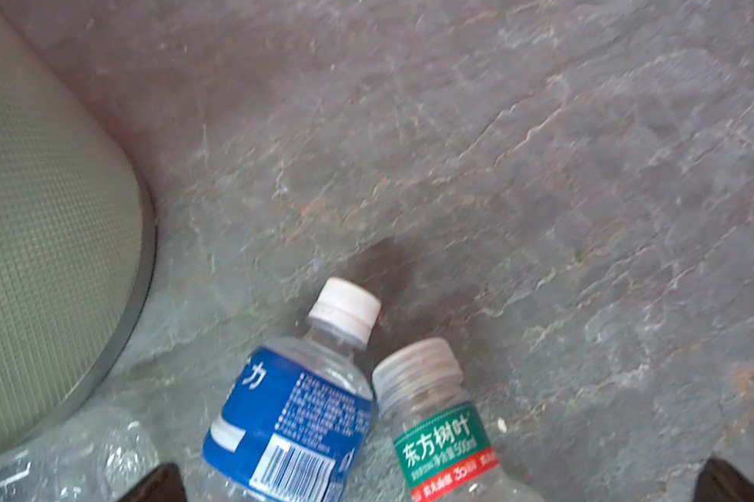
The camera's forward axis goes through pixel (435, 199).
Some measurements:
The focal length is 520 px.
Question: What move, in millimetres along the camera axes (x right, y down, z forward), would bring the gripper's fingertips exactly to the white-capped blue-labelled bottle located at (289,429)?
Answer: -56, 37, 114

